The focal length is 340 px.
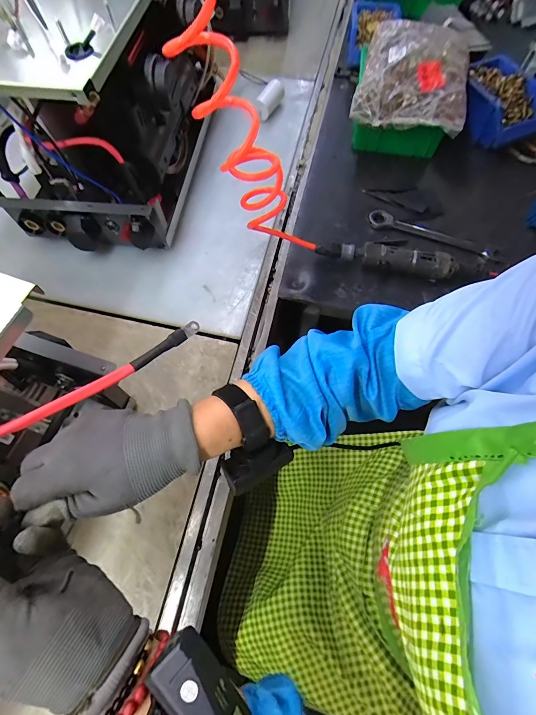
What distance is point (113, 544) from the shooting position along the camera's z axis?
409mm

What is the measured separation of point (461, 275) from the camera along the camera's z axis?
1.722ft

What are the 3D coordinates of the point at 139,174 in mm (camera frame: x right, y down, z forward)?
(-207, -293, 544)

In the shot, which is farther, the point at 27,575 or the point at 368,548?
the point at 368,548

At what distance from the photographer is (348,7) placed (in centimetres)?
87.7

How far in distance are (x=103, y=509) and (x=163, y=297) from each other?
1.227 ft

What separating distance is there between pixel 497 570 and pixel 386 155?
706 mm

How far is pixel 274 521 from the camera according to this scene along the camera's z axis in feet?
2.075

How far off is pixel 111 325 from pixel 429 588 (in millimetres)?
511

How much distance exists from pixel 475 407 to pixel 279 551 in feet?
1.572

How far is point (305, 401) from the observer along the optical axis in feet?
1.053

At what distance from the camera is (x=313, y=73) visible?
0.807 metres

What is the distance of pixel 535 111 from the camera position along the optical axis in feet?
2.027

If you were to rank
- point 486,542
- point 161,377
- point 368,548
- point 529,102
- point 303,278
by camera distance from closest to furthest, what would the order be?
point 486,542 → point 368,548 → point 161,377 → point 303,278 → point 529,102

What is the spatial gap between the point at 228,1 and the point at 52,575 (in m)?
1.128

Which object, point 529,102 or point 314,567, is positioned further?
point 529,102

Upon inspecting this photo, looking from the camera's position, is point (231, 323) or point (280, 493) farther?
point (280, 493)

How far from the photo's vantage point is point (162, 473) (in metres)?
0.274

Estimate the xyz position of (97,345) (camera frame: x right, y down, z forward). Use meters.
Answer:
(-0.261, -0.018, 0.518)

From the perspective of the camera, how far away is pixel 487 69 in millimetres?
647

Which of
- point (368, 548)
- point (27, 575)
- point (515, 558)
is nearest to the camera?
point (515, 558)

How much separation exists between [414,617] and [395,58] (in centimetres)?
79.9

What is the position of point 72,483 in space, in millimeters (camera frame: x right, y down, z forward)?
(-142, 91, 246)
